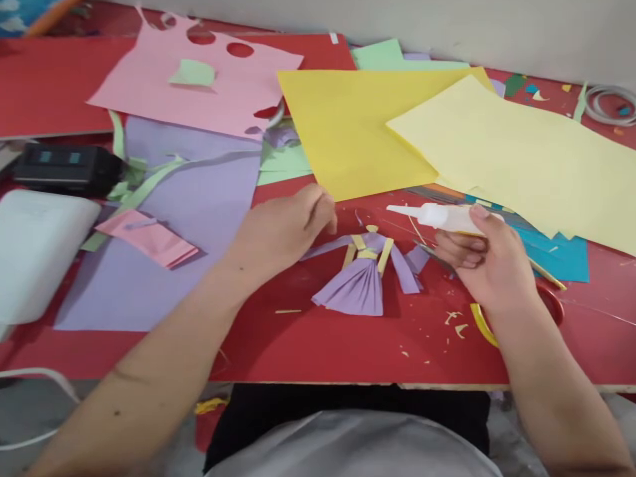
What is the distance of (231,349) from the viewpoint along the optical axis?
1.059ft

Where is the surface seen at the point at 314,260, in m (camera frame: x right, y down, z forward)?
(-0.001, 0.032, 0.345)

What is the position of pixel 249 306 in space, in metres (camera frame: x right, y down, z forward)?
(-0.063, 0.089, 0.332)

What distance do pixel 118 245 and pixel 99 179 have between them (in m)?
0.085

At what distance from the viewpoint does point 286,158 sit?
375 mm

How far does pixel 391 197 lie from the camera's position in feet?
1.165

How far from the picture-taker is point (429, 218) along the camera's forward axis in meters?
0.245

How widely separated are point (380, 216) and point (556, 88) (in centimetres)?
39.0

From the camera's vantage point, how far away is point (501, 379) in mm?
291

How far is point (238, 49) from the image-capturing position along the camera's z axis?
1.292ft

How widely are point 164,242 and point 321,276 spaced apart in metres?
0.161

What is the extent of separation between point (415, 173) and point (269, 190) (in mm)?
171

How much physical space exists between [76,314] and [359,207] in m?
0.294

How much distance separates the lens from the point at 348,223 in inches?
13.68

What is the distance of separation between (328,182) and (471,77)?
0.964ft

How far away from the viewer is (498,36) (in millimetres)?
361

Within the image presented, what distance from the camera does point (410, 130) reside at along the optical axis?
368 millimetres

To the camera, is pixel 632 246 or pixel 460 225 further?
pixel 632 246

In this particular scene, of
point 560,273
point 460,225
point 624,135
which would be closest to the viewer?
point 460,225

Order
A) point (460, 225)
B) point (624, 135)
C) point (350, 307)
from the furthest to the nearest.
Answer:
point (624, 135)
point (350, 307)
point (460, 225)

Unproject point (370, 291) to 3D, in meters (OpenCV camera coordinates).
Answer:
(0.053, 0.069, 0.303)

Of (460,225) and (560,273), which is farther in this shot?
(560,273)

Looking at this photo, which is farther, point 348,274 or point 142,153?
point 142,153
